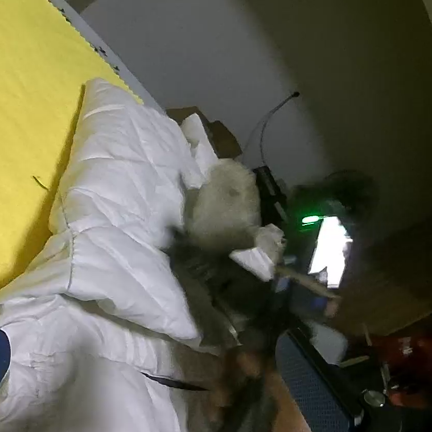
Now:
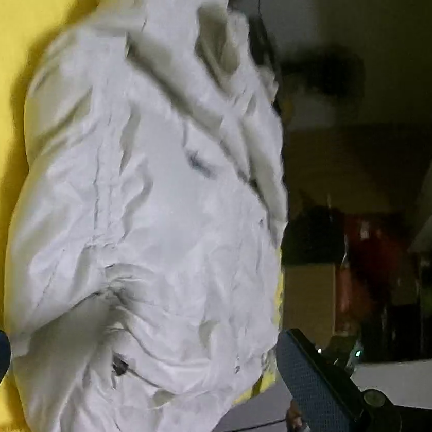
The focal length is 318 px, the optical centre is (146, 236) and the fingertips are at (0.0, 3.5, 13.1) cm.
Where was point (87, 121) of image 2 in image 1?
[8, 403]
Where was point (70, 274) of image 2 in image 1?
out of view
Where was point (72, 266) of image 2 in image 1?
out of view
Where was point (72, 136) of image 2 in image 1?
out of view
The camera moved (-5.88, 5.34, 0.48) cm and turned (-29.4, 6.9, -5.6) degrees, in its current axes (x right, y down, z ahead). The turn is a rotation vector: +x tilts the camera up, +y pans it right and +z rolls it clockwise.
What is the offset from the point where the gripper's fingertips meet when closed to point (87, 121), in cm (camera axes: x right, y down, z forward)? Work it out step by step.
In image 1: (8, 403)
Lens distortion: too large to triangulate
Depth ~ 12.9 cm
Right of the camera ~ -2.6 cm
Down from the camera ~ -5.0 cm
Offset = (right, down, depth) - fingertips = (-2.6, -5.0, 12.9) - (0.0, 3.5, 13.1) = (-2.6, -8.5, -0.2) cm
Would closing now pinch that exact spot? no
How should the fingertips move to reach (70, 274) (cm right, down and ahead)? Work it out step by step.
In image 1: out of view, so can't triangulate
Depth ~ 13.9 cm
Right of the camera = (x - centre x) * depth / focal length = (70 - 146) * 13.9 / 318 = -3.3 cm
Down from the camera = (y - centre y) * depth / focal length = (274 - 236) * 13.9 / 318 = 1.7 cm
Offset = (right, down, depth) - fingertips = (-3.3, 1.7, 13.9) - (0.0, 3.5, 13.1) = (-3.3, -1.8, 0.8) cm
Would closing now pinch that exact spot? maybe
